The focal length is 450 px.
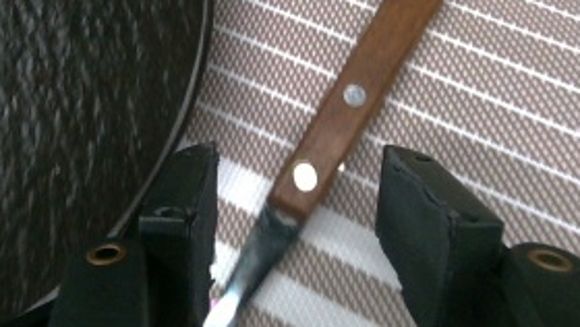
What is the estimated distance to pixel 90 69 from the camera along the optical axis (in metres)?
0.131

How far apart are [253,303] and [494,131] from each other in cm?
8.7

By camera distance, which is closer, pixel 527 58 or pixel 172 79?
pixel 172 79

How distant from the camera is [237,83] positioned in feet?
0.468

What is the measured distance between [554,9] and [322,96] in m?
0.078

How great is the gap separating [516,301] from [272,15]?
0.112m

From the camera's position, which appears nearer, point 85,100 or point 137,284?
point 137,284

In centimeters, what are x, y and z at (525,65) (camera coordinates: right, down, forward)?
(7.1, -3.0, 14.1)

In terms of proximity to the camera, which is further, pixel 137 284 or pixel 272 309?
pixel 272 309

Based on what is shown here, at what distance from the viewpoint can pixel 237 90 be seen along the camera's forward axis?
142 mm

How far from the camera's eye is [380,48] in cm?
13.3

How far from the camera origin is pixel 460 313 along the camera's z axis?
7.7cm

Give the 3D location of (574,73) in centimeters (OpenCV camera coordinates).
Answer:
(8.5, -2.7, 14.0)

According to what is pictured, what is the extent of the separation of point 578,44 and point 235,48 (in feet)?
0.346

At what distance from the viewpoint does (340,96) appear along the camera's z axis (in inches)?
5.13

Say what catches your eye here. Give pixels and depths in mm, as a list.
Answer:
- fork [363,83]: 131 mm

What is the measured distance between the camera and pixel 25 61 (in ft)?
0.446

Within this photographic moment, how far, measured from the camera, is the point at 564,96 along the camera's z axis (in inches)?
5.45
